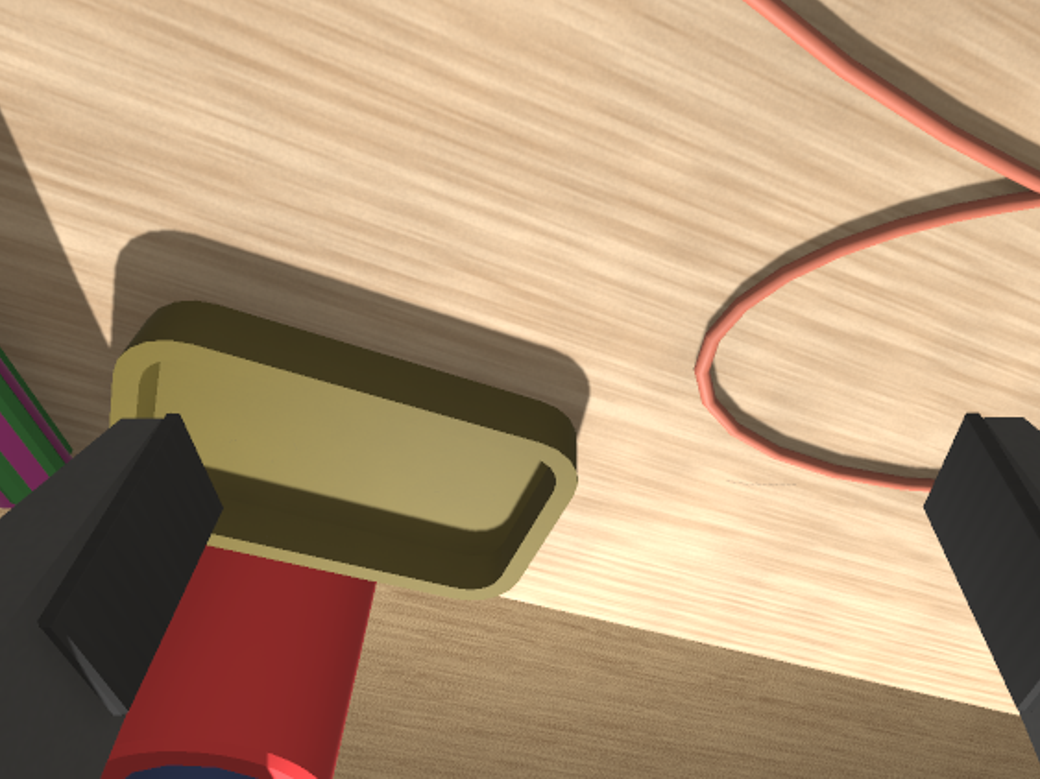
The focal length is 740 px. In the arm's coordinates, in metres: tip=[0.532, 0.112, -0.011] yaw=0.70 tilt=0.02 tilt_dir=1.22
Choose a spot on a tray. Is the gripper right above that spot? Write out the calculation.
Tray: at (351, 460)
Where the gripper would land: (568, 181)
Offset right in the picture ≈ -0.057 m
Offset up in the picture ≈ -0.077 m
Picture right, in the arm's axes = (cos(yaw), sin(yaw)) = (cos(0.70), sin(0.70)) = (0.765, 0.644)
Picture up, in the arm's axes = (-sin(yaw), cos(yaw)) = (-0.644, 0.765)
Move = offset right · picture right + offset up · picture up = -0.057 · (0.765, 0.644) + (-0.077) · (-0.644, 0.765) = (0.006, -0.096) m
New position = tip + move = (0.532, 0.112) + (0.006, -0.096) = (0.538, 0.016) m
Length of the move = √(0.006² + (-0.096)²) = 0.096 m
Lined up (within 0.02 m)? 0.096 ≥ 0.02, so no
